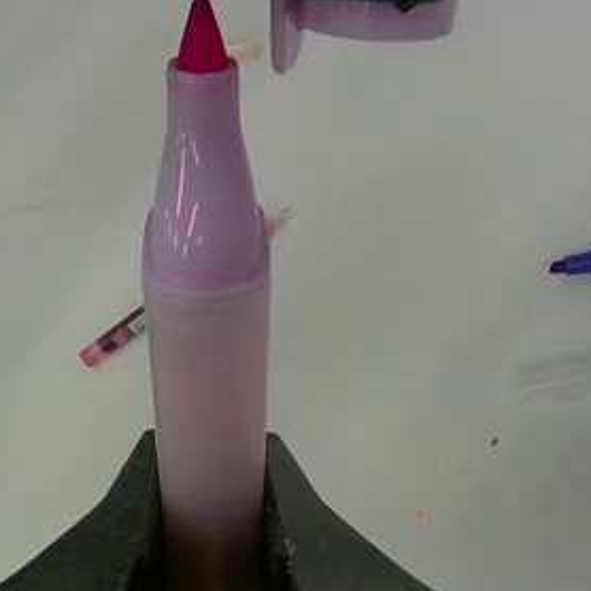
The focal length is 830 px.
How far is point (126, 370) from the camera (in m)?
0.402
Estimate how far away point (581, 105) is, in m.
0.361
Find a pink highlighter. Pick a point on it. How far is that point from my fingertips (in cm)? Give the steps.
Where the fingertips would meet: pixel (215, 456), depth: about 14.9 cm
Pink highlighter: pixel (209, 254), depth: about 8.7 cm
Forward = object depth - fingertip depth = 8.7 - 14.9 = -6.2 cm
Right of the fingertips: about 0.0 cm
Down from the fingertips: about -3.0 cm
Distance = sqrt(forward^2 + right^2 + down^2) = sqrt((-6.2)^2 + 0.0^2 + (-3.0)^2) = 6.9 cm
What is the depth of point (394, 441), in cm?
33.4
